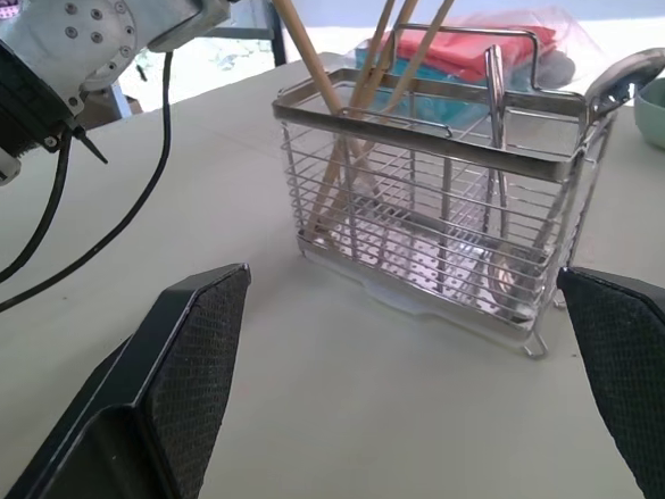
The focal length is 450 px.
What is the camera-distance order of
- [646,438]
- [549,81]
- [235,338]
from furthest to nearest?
[549,81], [235,338], [646,438]

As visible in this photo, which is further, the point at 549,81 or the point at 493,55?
the point at 549,81

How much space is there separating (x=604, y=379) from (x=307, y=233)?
315 millimetres

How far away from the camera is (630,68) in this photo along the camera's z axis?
0.24 metres

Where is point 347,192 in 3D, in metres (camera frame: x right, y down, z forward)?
(0.011, -0.041, 0.319)

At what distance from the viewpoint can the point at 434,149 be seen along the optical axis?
9.49 inches

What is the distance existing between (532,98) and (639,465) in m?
0.25

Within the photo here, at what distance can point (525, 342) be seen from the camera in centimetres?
29.6

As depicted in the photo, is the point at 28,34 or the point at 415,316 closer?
the point at 28,34

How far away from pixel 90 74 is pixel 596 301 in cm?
26.5

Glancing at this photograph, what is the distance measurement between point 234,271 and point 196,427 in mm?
33

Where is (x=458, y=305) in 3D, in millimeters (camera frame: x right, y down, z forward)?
(90, 40, 320)

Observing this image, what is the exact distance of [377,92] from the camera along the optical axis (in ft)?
1.05

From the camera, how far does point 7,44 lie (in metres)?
0.22

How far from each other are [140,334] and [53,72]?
0.23 m

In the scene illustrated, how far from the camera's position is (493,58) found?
0.28 m

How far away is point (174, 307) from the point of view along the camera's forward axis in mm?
71

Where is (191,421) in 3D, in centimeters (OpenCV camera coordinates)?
(-2.2, 2.7, 7.0)

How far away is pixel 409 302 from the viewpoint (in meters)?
0.34

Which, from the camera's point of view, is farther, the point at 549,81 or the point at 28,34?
the point at 549,81

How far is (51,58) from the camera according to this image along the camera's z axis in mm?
231

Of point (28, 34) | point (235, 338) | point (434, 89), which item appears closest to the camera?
point (235, 338)

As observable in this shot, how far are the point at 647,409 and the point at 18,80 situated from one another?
0.28 m
